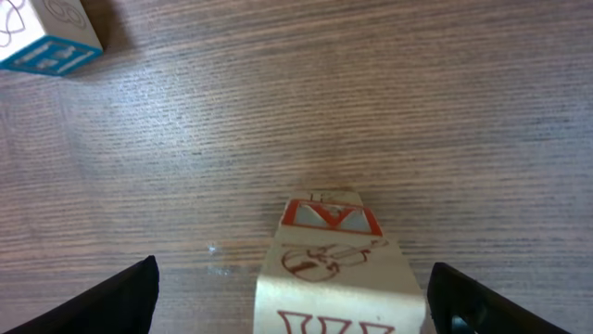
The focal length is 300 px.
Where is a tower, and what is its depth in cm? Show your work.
Position in the image: (329, 279)
Edge pixels: (263, 262), (407, 262)
Size in pixels = 407 − 263 = 144 px
Actual size ≈ 3.0 cm
Distance from the camera = focal length × actual size / size in pixels = 300 × 3.0 / 144 = 6.2 cm
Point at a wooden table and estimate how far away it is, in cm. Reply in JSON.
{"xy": [371, 111], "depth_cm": 13.4}
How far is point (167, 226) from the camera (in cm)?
15.5
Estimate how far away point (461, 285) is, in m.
0.08
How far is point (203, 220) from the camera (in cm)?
15.2
